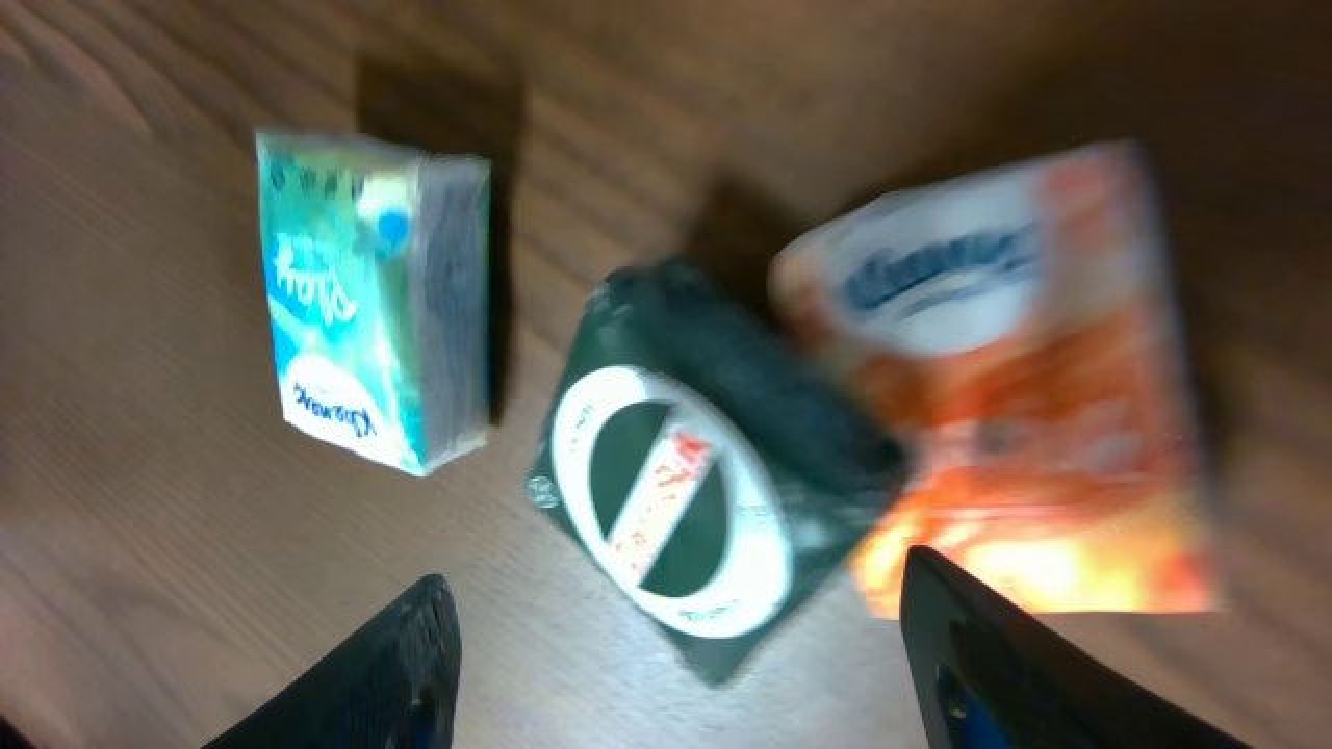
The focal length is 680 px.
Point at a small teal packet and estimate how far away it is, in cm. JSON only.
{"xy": [371, 207], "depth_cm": 14.1}
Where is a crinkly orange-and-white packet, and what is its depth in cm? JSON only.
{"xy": [972, 298], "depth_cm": 10.4}
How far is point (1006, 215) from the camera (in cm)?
9.9
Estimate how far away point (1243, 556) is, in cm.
12.2
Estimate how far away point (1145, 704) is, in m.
0.058
